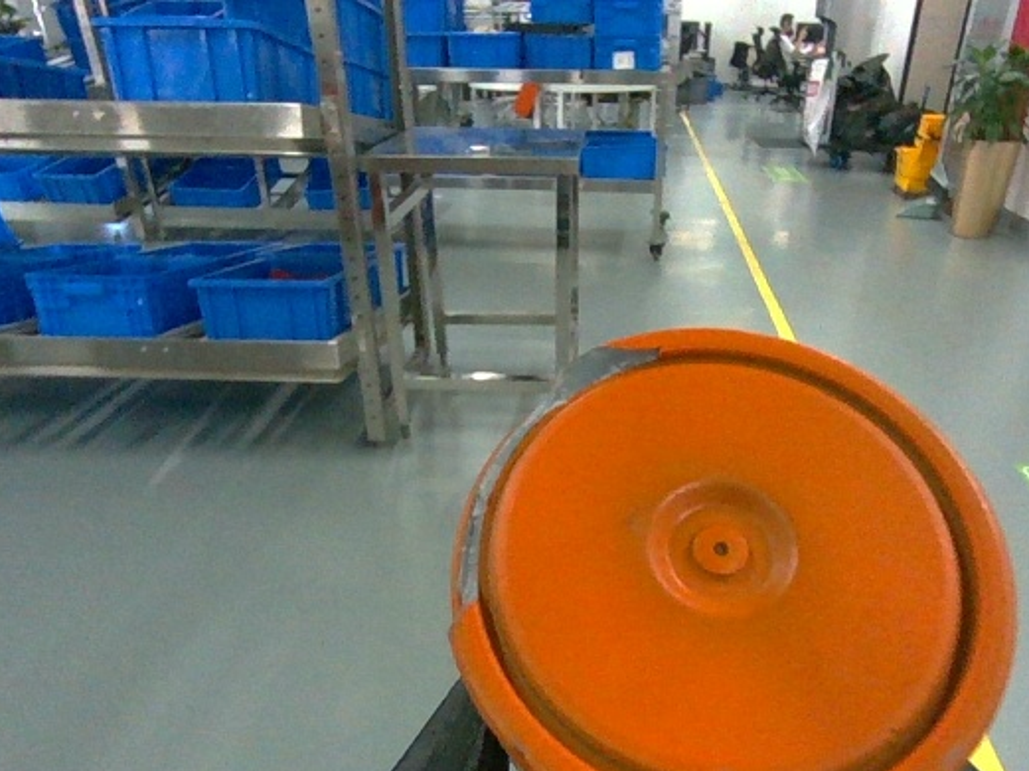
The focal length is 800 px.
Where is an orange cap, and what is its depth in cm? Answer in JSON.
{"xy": [735, 598], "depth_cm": 6.6}
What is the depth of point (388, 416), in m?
2.388
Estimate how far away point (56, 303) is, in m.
2.012
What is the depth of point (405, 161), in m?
1.925
